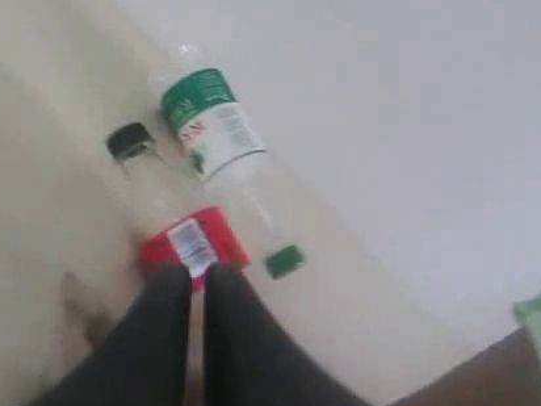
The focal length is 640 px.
0.041 m wide hole, the bottle near 226,151 pass or not
Return a boolean.
False
